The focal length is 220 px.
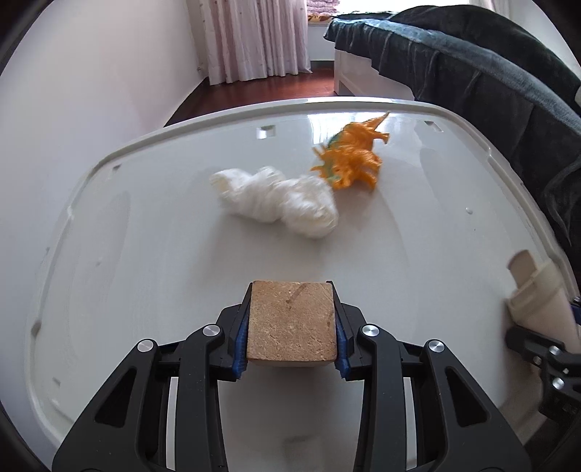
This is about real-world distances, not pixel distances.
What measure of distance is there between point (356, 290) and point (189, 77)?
5.538ft

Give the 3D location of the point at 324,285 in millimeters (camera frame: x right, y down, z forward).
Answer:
(13, 21, 92)

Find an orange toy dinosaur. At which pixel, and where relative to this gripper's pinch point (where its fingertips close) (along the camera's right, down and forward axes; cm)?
(352, 156), offset (4.5, -9.5, 2.7)

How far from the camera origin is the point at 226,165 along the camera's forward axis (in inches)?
8.11

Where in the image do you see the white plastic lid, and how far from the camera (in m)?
(145, 254), 0.153 m

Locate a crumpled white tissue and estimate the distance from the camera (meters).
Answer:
[279,203], 0.147 meters

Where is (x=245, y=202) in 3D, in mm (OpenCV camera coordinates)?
(-33, -24, 155)

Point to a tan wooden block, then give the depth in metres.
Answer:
(290, 323), 0.080 metres

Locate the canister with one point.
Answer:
[537,301]

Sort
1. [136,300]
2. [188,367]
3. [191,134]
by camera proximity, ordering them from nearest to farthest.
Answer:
1. [188,367]
2. [136,300]
3. [191,134]

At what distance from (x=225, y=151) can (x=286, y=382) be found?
0.712 feet

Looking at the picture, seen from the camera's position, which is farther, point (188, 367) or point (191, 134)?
point (191, 134)

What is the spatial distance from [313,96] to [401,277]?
132.5 centimetres

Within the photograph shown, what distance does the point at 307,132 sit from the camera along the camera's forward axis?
229 millimetres

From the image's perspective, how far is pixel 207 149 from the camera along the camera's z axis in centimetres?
22.7

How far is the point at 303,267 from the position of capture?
0.459 feet

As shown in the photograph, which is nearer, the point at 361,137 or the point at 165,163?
the point at 361,137

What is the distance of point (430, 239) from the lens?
5.68 inches

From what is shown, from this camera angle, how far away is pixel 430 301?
0.118 metres

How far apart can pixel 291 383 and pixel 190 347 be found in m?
0.064

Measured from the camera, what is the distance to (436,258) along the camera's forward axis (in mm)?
135

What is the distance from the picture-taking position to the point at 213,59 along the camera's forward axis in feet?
4.010
